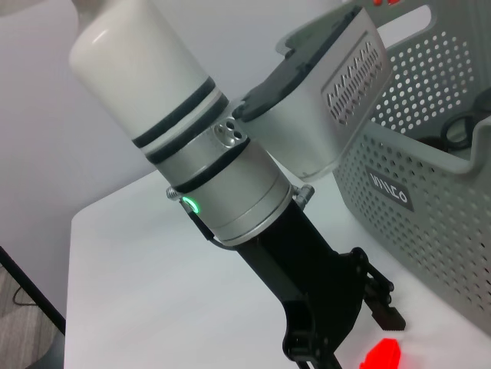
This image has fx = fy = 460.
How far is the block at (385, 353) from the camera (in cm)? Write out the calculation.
Actual size ≈ 2.5 cm
Opposite edges: (367, 353), (400, 353)
Size in the image = 400 - 367 = 33 px
Distance from the camera = focal length · actual size / size in the image = 460 · 2.5 / 33 = 34.8 cm
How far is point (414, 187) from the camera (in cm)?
30.5
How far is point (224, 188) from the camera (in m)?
0.255
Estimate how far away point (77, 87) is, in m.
0.756
